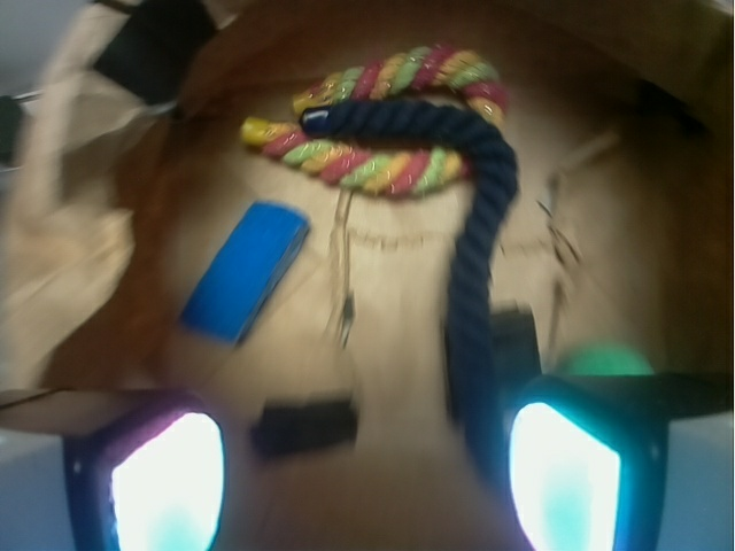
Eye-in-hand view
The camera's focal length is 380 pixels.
**Question:** Tell me how far into the scene point (167, 330) sits, measured from the camera. In cm, please.
**Answer:** 18.9

**Question:** need distance point (278, 470) to the shiny blue cap located at (316, 115)
In cm, please.
**Answer:** 17.4

**Question:** How far back from the lens is point (348, 301) (cm)?
**Answer:** 18.8

**Question:** What's the range from the camera to the shiny blue cap located at (316, 115) (cm)?
**Answer:** 17.6

**Question:** Depth check: which is nearer the camera, point (386, 118) or point (47, 279)?
**Answer:** point (47, 279)

